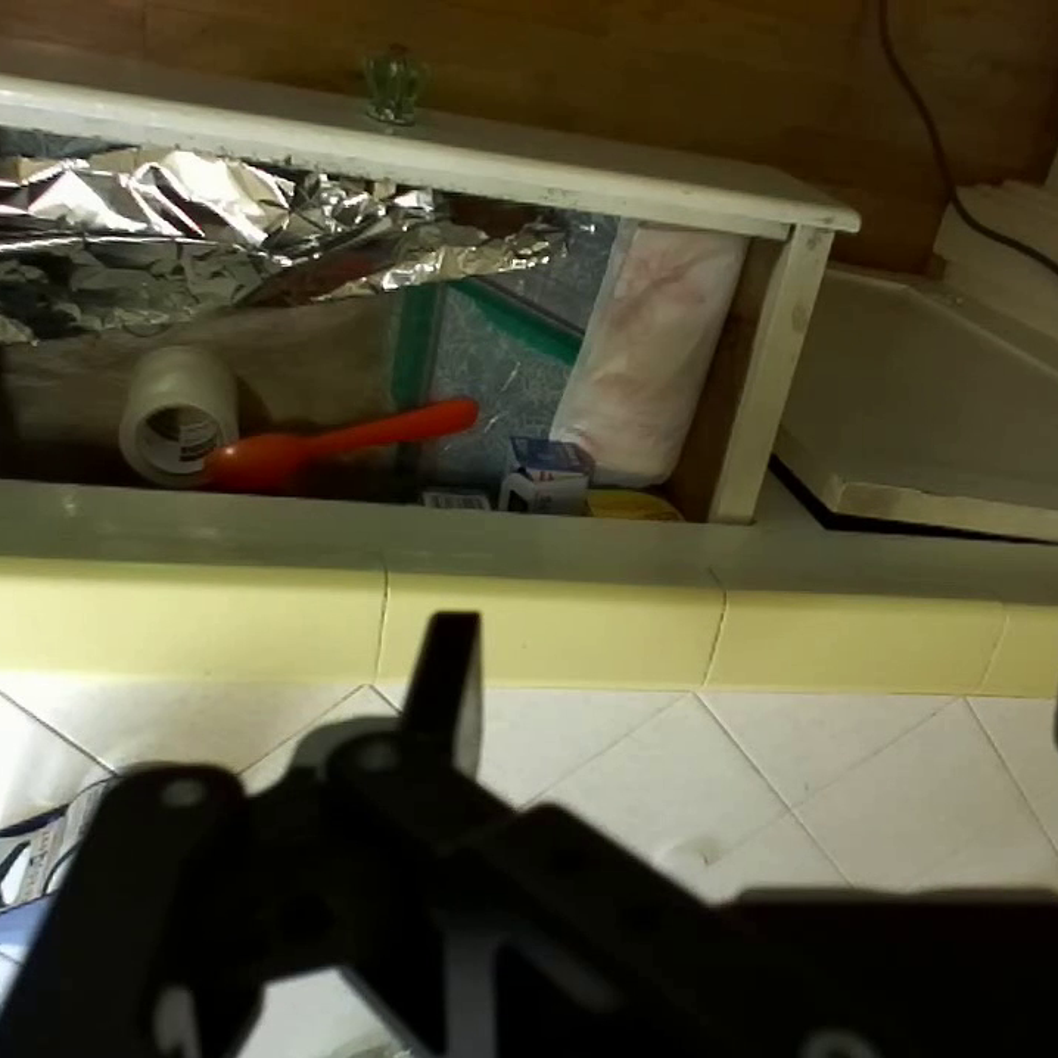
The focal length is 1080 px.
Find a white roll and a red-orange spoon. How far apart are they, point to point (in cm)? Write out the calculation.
White roll: pixel (179, 407), depth ≈ 54.6 cm
Red-orange spoon: pixel (257, 466), depth ≈ 56.3 cm
Gap in the image plane ≈ 4.5 cm
Depth gap = 56.3 - 54.6 = 1.7 cm
Straight-line distance = √(gap in the image plane² + depth gap²) = √(4.5² + 1.7²) = 4.8 cm
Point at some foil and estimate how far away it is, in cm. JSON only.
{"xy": [133, 237], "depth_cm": 51.5}
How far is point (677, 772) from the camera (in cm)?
54.8
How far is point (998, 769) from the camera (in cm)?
61.4
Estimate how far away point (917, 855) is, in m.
0.627
